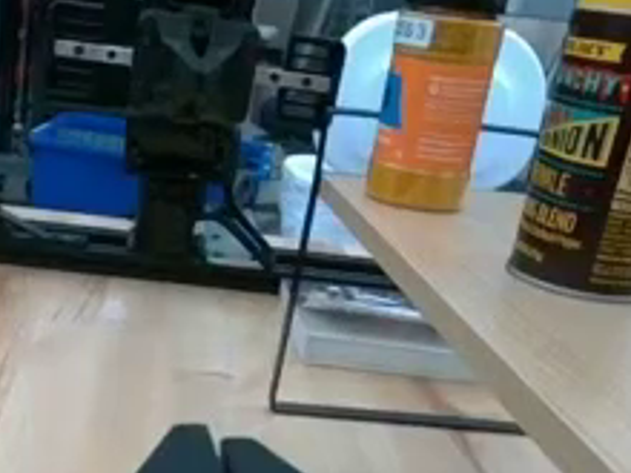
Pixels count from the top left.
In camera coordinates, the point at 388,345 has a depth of 25.7 in.
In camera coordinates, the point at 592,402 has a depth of 10.2 in.
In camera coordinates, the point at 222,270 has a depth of 30.0 in.
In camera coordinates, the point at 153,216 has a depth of 29.5 in.
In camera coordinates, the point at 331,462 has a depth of 20.2 in.
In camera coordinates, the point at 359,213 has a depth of 17.2 in.
